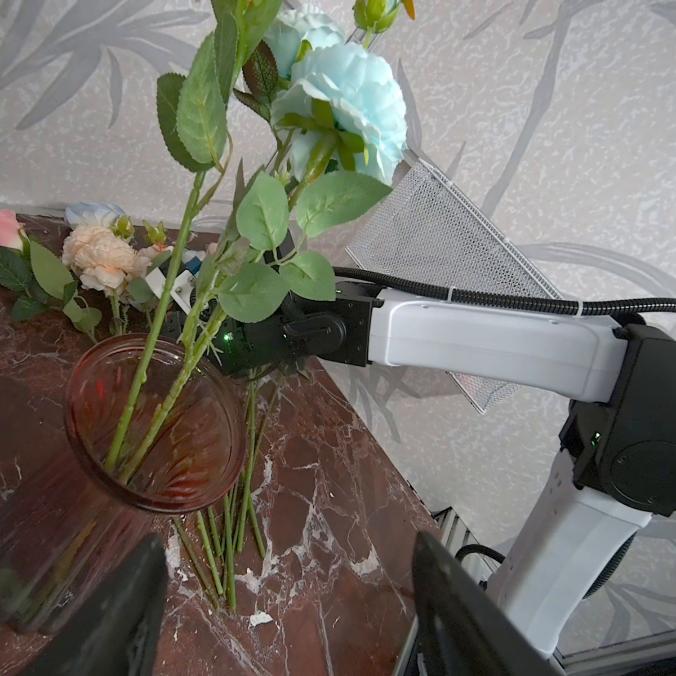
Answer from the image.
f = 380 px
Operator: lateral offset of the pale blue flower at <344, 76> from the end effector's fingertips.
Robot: About 27 mm right.
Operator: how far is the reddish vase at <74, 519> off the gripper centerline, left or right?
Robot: 121 mm left.
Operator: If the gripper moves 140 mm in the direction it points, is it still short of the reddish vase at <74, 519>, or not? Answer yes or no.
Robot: no
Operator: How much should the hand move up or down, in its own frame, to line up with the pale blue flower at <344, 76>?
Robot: Move the gripper 110 mm up.
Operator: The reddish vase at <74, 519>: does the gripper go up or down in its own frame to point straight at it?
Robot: Move the gripper down.
